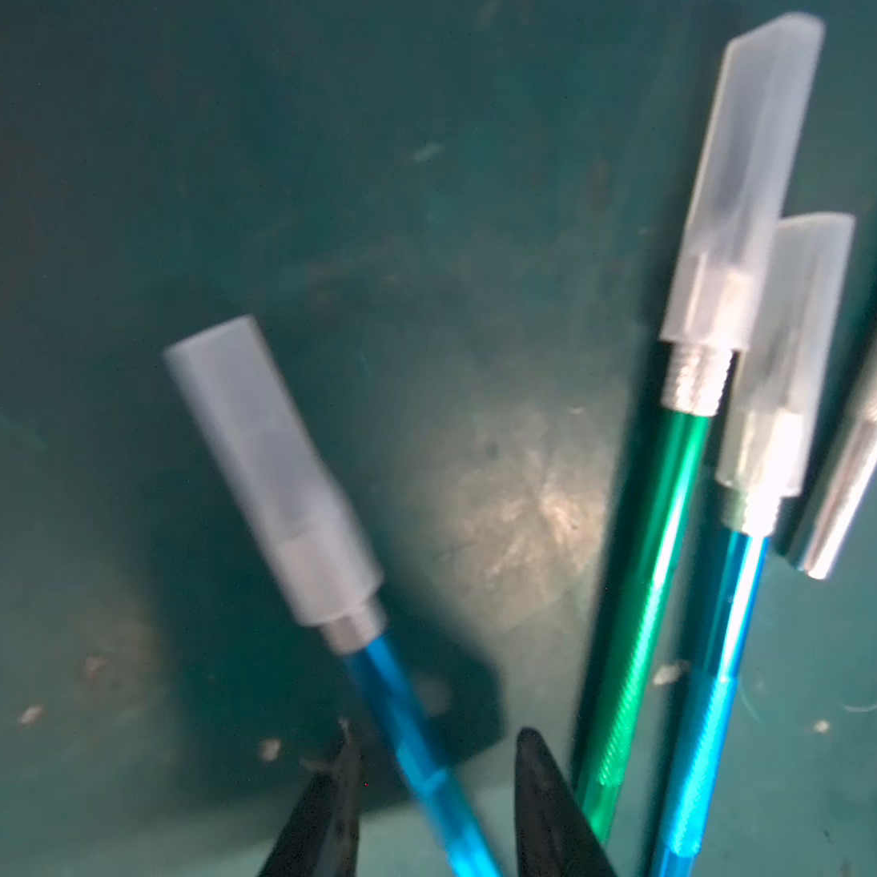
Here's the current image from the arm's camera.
Direction to move the gripper sideways, toward the capped knives @ (646,582): right.
To be in the horizontal centre of the wrist-camera image, the translucent whitish cap @ (271,473) would need to be nudged to the right.
With the capped knives @ (646,582) as the reference, the thin blue pen-like knife @ (388,694) lies to the left in the picture.
